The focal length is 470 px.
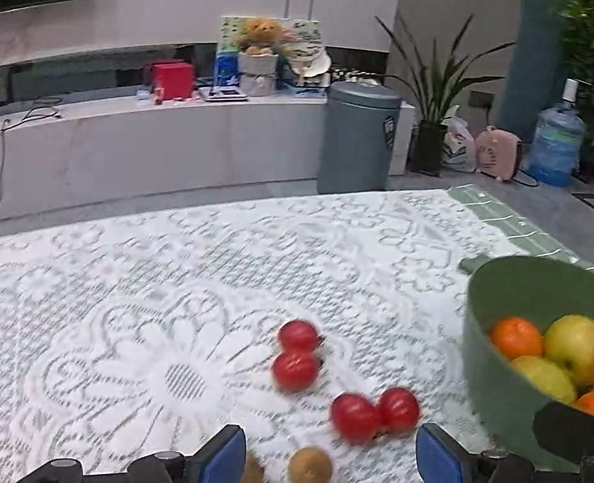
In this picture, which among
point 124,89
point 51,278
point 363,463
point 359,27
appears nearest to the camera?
point 363,463

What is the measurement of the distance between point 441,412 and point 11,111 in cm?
176.4

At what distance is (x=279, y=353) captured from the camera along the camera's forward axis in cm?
36.2

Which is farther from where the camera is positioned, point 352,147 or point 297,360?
point 352,147

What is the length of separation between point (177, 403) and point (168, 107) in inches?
53.63

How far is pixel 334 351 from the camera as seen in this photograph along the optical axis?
369 millimetres

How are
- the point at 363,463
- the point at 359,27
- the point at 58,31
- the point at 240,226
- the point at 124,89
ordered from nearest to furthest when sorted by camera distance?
the point at 363,463 → the point at 240,226 → the point at 58,31 → the point at 124,89 → the point at 359,27

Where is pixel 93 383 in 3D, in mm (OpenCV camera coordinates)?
(-152, 98, 315)

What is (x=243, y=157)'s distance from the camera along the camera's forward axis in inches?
66.36

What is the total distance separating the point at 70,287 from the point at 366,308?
0.283 metres

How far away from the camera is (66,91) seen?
1.593 metres

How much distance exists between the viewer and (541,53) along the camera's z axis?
7.404ft

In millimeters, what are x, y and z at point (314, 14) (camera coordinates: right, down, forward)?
(56, -934, 1789)

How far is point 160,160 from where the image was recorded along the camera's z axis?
1.569 m

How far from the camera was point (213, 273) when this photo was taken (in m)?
0.458

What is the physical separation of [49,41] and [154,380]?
5.287 feet

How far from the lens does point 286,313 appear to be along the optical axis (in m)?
0.410

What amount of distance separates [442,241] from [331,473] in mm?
374

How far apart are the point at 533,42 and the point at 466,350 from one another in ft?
8.293

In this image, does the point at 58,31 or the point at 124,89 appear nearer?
the point at 58,31

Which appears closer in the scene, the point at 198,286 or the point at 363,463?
the point at 363,463

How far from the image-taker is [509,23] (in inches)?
83.05

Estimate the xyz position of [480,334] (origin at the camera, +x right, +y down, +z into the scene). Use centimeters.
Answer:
(11.2, 5.5, 27.2)
